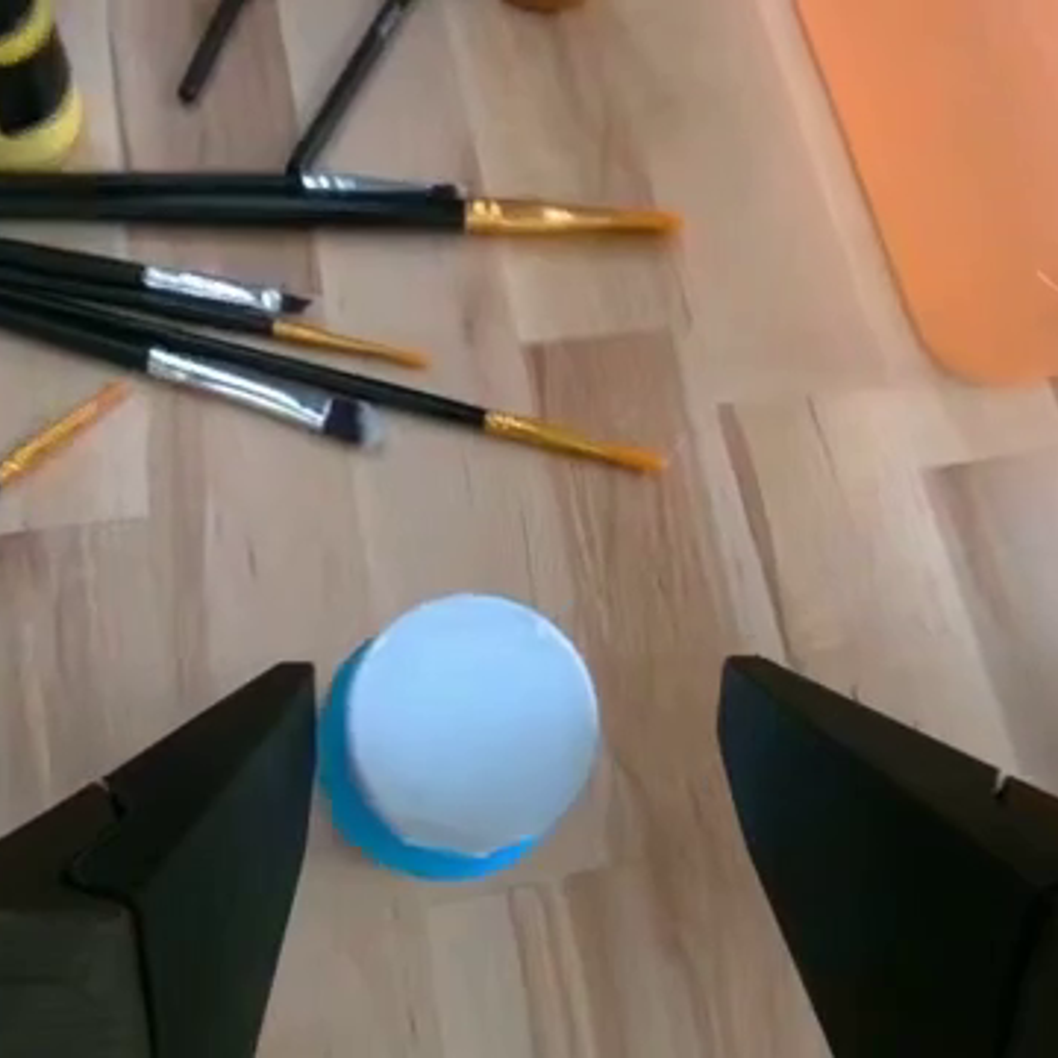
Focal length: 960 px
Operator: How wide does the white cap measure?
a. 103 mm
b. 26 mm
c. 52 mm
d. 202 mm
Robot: b
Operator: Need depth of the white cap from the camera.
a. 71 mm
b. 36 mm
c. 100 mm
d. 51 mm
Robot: c
